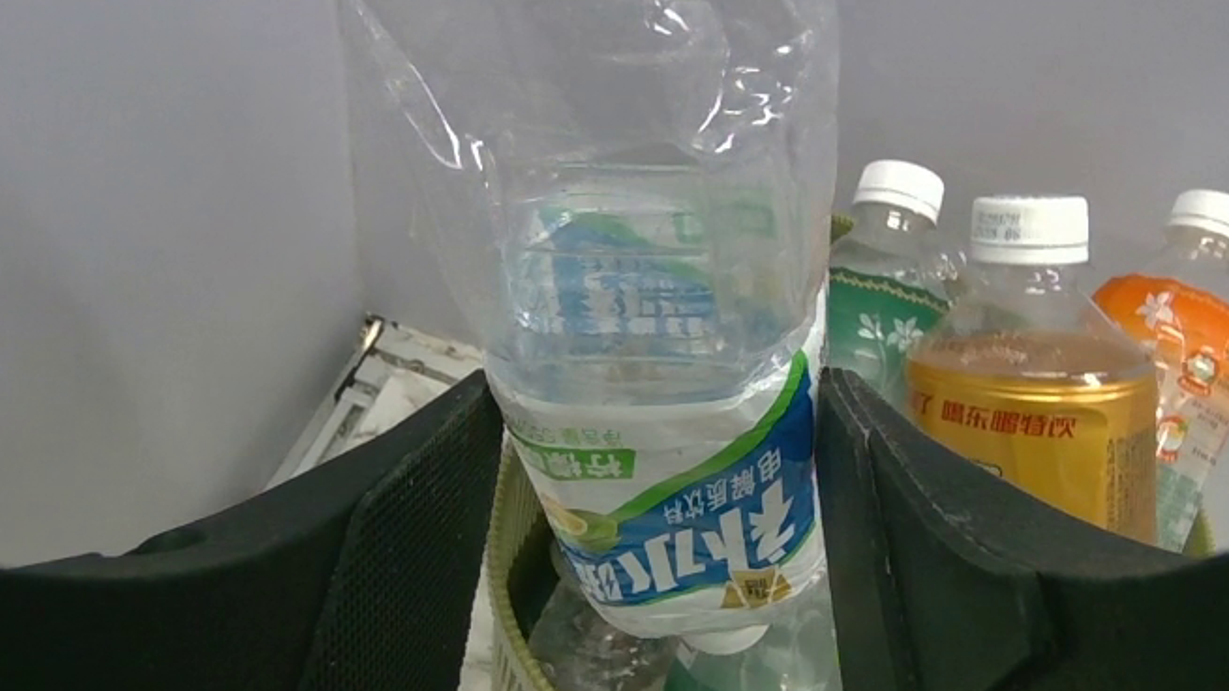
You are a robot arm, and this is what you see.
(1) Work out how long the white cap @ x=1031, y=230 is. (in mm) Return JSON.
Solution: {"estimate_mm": 29}
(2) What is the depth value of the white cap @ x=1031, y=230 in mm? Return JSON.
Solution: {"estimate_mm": 211}
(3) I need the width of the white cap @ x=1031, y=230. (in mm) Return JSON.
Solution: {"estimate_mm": 17}
